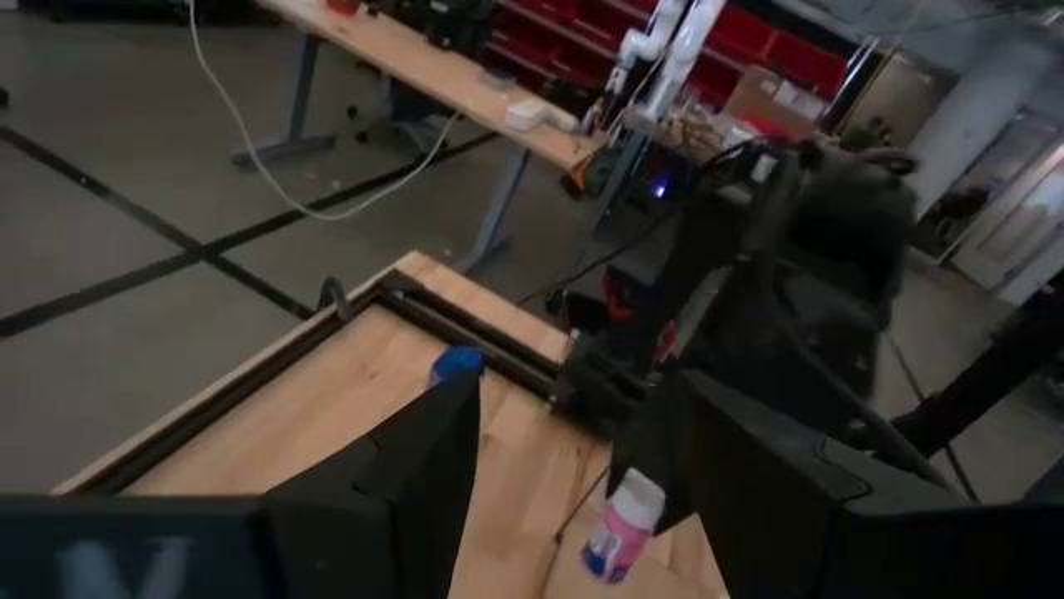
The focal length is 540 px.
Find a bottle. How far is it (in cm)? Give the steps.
Pixel: (634, 509)
Endpoints: (602, 515), (645, 542)
Apparent size = √((645 − 602)² + (542 − 515)²) = 51 px
Physical size ≈ 3.5 cm
Distance from the camera = focal length × physical size / apparent size = 540 × 3.5 / 51 = 37.1 cm
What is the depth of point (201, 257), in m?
2.066
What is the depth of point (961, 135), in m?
4.609
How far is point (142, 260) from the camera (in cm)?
193.0
